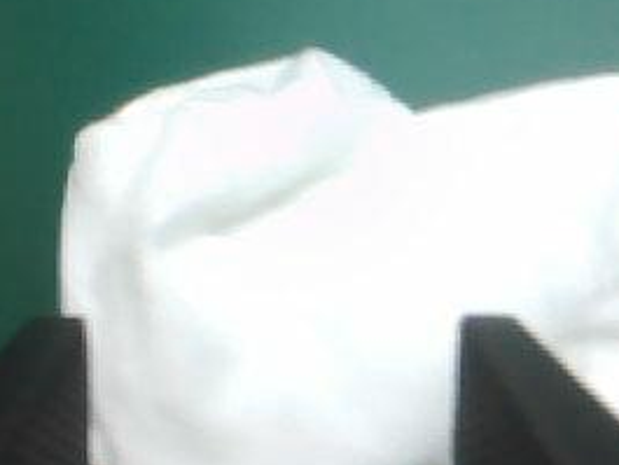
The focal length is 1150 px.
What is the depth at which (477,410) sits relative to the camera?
0.111 metres

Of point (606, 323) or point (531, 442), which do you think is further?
point (606, 323)

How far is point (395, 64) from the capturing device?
0.936ft

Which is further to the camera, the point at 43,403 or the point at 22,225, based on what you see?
the point at 22,225

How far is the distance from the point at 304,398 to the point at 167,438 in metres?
0.030

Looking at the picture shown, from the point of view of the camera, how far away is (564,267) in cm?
23.9

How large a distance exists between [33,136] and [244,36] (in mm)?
61

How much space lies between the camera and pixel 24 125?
298mm

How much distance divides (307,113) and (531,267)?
0.062 m

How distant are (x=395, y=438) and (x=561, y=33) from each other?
0.107 m

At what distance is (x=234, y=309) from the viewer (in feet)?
0.806

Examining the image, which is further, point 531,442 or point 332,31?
point 332,31

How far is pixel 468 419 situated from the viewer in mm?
115

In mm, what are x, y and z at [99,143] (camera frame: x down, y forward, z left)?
(-22, 282, 52)

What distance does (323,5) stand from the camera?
290mm

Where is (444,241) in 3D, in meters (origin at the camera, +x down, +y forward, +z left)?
(0.002, 0.246, -0.028)

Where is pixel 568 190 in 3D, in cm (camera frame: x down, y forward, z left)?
(-0.9, 24.4, -5.4)

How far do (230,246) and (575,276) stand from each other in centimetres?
7.2

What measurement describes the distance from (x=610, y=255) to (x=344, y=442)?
6.6 cm

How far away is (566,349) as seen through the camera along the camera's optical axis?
0.241 meters

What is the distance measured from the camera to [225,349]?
0.242 meters
